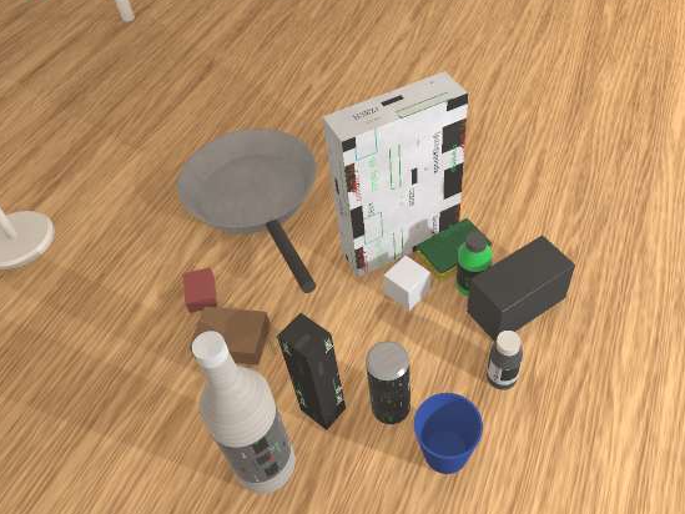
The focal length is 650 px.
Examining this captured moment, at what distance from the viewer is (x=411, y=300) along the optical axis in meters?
0.96

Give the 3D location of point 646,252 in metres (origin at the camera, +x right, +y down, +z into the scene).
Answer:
(0.487, -0.006, 1.002)

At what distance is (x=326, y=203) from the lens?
1.13 metres

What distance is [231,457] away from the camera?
74.9 centimetres

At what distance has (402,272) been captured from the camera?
96.3 centimetres

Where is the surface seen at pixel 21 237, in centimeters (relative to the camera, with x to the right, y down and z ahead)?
(-53.1, -3.4, 112.0)

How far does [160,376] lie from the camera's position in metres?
0.95

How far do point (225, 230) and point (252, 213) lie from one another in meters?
0.06

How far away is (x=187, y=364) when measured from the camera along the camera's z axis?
37.85 inches

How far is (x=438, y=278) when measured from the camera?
100.2cm

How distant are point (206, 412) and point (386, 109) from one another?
0.43m

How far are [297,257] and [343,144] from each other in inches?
9.39

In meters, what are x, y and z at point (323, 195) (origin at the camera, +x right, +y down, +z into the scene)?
(-0.033, -0.109, 1.143)

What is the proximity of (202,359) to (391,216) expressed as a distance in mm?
420

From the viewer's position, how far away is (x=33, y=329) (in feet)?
3.36

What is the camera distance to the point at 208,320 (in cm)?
96.3

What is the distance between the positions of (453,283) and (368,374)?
27.3 centimetres
